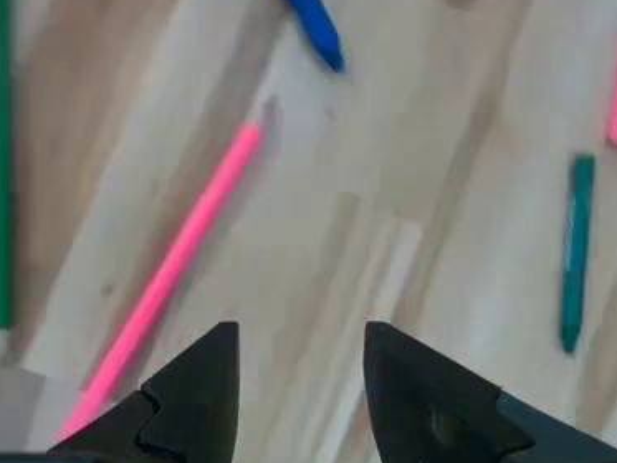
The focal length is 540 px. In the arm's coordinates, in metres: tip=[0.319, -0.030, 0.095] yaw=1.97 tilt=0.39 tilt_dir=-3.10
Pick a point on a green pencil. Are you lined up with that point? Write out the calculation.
Green pencil: pixel (0, 136)
Where the gripper would land: (248, 307)
Gap right in the picture ≈ -0.095 m
Gap up in the picture ≈ 0.067 m
Picture right, in the arm's axes = (cos(yaw), sin(yaw)) = (cos(1.97), sin(1.97)) = (-0.389, 0.921)
Picture up, in the arm's axes = (-sin(yaw), cos(yaw)) = (-0.921, -0.389)
Move = gap right × picture right + gap up × picture up = -0.095 × (-0.389, 0.921) + 0.067 × (-0.921, -0.389) = (-0.025, -0.114) m
New position = tip + move = (0.319, -0.030) + (-0.025, -0.114) = (0.294, -0.144) m
Length of the move = √((-0.025)² + (-0.114)²) = 0.117 m
Lined up (within 0.02 m)? 0.117 ≥ 0.02, so no
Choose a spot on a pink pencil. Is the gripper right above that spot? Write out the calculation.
Pink pencil: pixel (171, 272)
Where the gripper would land: (248, 307)
Gap right in the picture ≈ -0.031 m
Gap up in the picture ≈ 0.015 m
Picture right, in the arm's axes = (cos(yaw), sin(yaw)) = (cos(1.97), sin(1.97)) = (-0.389, 0.921)
Picture up, in the arm's axes = (-sin(yaw), cos(yaw)) = (-0.921, -0.389)
Move = gap right × picture right + gap up × picture up = -0.031 × (-0.389, 0.921) + 0.015 × (-0.921, -0.389) = (-0.002, -0.034) m
New position = tip + move = (0.319, -0.030) + (-0.002, -0.034) = (0.317, -0.064) m
Length of the move = √((-0.002)² + (-0.034)²) = 0.034 m
Lined up (within 0.02 m)? 0.034 ≥ 0.02, so no
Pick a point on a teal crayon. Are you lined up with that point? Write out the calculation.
Teal crayon: pixel (576, 250)
Where the gripper would land: (248, 307)
Gap right in the picture ≈ 0.148 m
Gap up in the picture ≈ 0.023 m
Picture right, in the arm's axes = (cos(yaw), sin(yaw)) = (cos(1.97), sin(1.97)) = (-0.389, 0.921)
Picture up, in the arm's axes = (-sin(yaw), cos(yaw)) = (-0.921, -0.389)
Move = gap right × picture right + gap up × picture up = 0.148 × (-0.389, 0.921) + 0.023 × (-0.921, -0.389) = (-0.079, 0.127) m
New position = tip + move = (0.319, -0.030) + (-0.079, 0.127) = (0.240, 0.097) m
Length of the move = √((-0.079)² + 0.127²) = 0.150 m
Lined up (within 0.02 m)? 0.150 ≥ 0.02, so no
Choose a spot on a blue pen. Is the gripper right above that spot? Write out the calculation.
Blue pen: pixel (306, 7)
Where the gripper would land: (248, 307)
Gap right in the picture ≈ 0.023 m
Gap up in the picture ≈ 0.122 m
Picture right, in the arm's axes = (cos(yaw), sin(yaw)) = (cos(1.97), sin(1.97)) = (-0.389, 0.921)
Picture up, in the arm's axes = (-sin(yaw), cos(yaw)) = (-0.921, -0.389)
Move = gap right × picture right + gap up × picture up = 0.023 × (-0.389, 0.921) + 0.122 × (-0.921, -0.389) = (-0.121, -0.026) m
New position = tip + move = (0.319, -0.030) + (-0.121, -0.026) = (0.198, -0.056) m
Length of the move = √((-0.121)² + (-0.026)²) = 0.124 m
Lined up (within 0.02 m)? 0.124 ≥ 0.02, so no
